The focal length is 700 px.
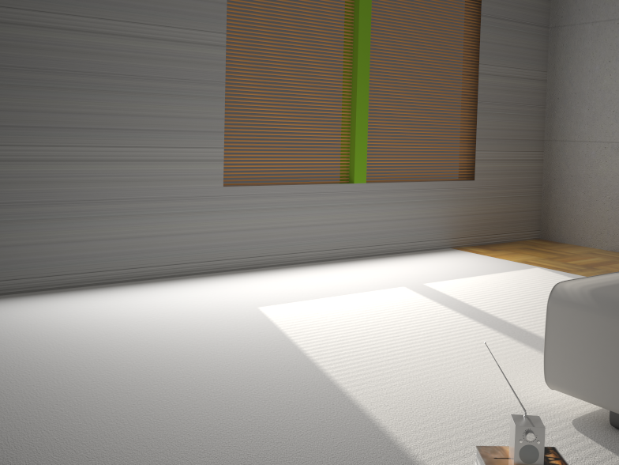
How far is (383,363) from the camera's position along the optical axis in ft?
11.2

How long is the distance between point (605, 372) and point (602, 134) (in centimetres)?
489

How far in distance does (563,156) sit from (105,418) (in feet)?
19.4

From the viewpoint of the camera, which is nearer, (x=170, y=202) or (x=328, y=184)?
(x=170, y=202)

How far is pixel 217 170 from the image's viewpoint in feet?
17.6

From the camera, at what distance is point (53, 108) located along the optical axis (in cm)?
463

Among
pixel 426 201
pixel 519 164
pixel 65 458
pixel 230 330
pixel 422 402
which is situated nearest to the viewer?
pixel 65 458

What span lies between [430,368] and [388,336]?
53cm

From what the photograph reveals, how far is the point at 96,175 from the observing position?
15.9 feet

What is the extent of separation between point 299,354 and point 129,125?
2293 mm

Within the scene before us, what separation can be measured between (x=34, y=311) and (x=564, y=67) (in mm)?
5678

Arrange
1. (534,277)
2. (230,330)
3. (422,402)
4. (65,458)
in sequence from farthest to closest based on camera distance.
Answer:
1. (534,277)
2. (230,330)
3. (422,402)
4. (65,458)

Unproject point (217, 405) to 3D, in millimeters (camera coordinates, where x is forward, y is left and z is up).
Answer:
(2891, 366, -687)

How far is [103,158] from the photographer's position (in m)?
4.86

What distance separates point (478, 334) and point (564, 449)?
1.42 metres

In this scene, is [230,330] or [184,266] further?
[184,266]

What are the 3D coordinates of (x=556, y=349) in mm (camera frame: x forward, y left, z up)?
(2801, -987, -465)

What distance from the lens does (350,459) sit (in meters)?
2.44

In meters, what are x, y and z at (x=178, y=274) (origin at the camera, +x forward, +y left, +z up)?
(5.30, 0.97, -0.30)

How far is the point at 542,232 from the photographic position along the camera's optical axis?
24.9ft

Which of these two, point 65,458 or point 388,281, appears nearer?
point 65,458

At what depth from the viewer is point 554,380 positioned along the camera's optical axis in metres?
2.82

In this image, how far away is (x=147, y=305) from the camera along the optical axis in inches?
175
